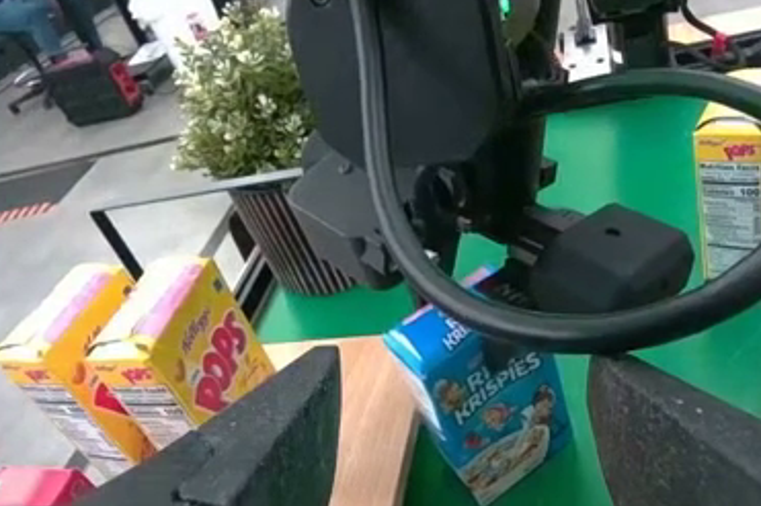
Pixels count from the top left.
To approach the potted plant, should a gripper at the image's centre head left or right in the picture?
Left

Does moving the potted plant to the image centre require increasing its x-coordinate?
Yes

